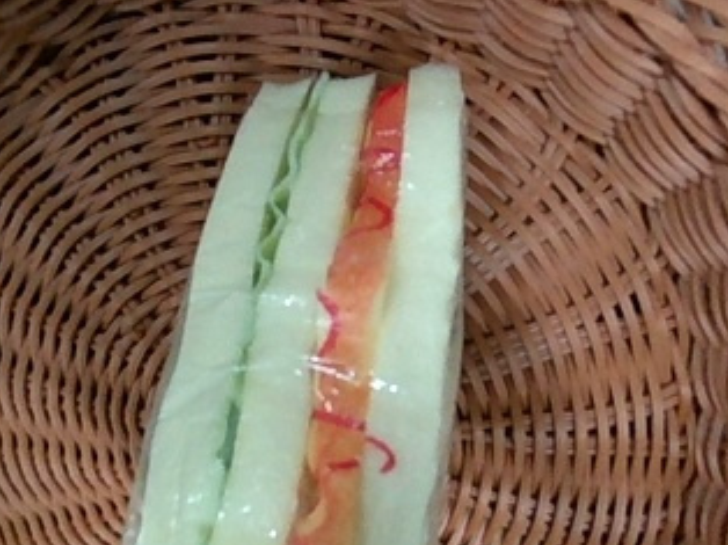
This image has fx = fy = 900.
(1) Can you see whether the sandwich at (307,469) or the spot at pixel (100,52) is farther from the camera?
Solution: the spot at pixel (100,52)
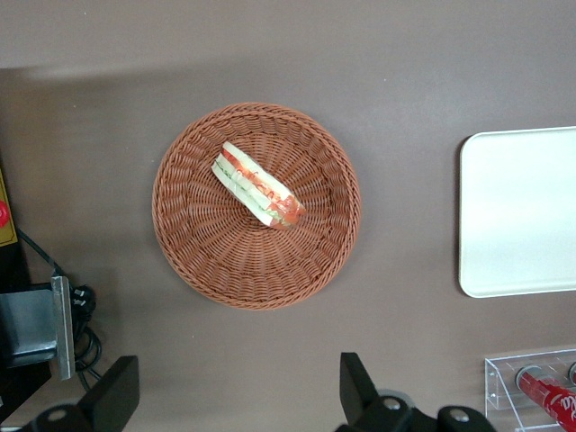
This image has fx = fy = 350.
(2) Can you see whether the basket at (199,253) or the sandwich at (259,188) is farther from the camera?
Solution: the basket
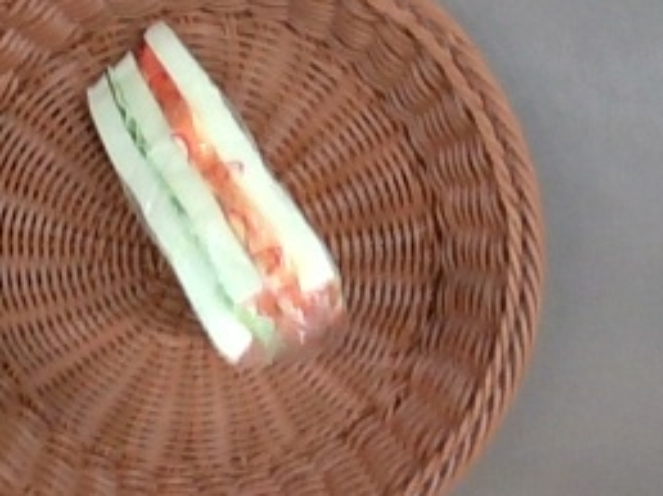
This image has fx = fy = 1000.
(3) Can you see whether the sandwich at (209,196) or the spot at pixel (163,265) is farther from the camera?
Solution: the spot at pixel (163,265)
